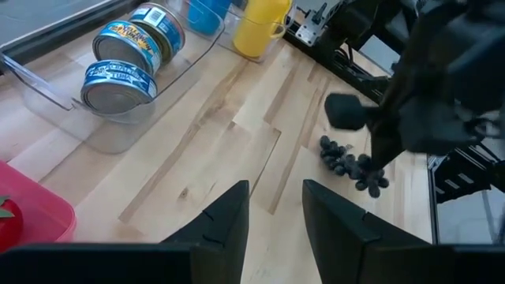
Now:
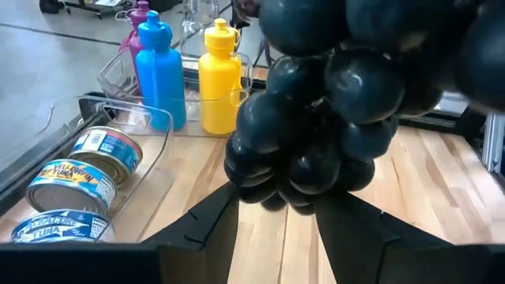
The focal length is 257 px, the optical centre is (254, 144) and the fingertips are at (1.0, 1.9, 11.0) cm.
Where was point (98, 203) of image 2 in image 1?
[148, 70]
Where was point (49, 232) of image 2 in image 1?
[123, 77]
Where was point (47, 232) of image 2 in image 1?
[122, 76]
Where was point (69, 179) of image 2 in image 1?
[135, 42]
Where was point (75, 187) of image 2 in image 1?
[138, 50]
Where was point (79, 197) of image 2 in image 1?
[135, 59]
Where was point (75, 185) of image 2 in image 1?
[138, 49]
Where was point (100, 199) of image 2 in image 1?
[151, 68]
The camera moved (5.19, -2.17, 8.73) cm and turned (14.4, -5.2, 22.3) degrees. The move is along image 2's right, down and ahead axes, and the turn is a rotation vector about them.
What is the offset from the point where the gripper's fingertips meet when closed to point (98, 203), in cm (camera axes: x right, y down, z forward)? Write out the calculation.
Match in image 1: (148, 70)
Lens distortion: small
Corrected for the turn = (148, 70) rotated by (-14.4, 5.2, -22.3) degrees = (169, 175)
Disparity in x = 169 − 98 = 71 px
Pixels from centre = 169 − 254 = -85 px
Depth = (focal length × move right − pixels from centre × move ahead) / disparity = (257 × 5.19 − (-85) × 8.73) / 71 = (1333.83 − (-742.05)) / 71 = 2075.88 / 71 = 29.2 cm
Right of the camera ≈ -18.0 cm
Down from the camera ≈ 6.9 cm
Offset = (right, down, depth) − fingertips = (-18.0, 6.9, 29.2) − (1.0, 1.9, 11.0) = (-19.0, 5.0, 18.2) cm
Would closing now pinch that exact spot? no
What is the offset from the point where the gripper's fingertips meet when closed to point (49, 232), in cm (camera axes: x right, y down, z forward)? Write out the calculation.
Match in image 1: (123, 77)
Lens distortion: small
Corrected for the turn = (123, 77) rotated by (-14.4, 5.2, -22.3) degrees = (149, 190)
Disparity in x = 149 − 49 = 100 px
Pixels from centre = 149 − 254 = -105 px
Depth = (focal length × move right − pixels from centre × move ahead) / disparity = (257 × 5.19 − (-105) × 8.73) / 100 = (1333.83 − (-916.65)) / 100 = 2250.48 / 100 = 22.5 cm
Right of the camera ≈ -18.3 cm
Down from the camera ≈ 7.8 cm
Offset = (right, down, depth) − fingertips = (-18.3, 7.8, 22.5) − (1.0, 1.9, 11.0) = (-19.3, 5.9, 11.5) cm
Would closing now pinch that exact spot? no
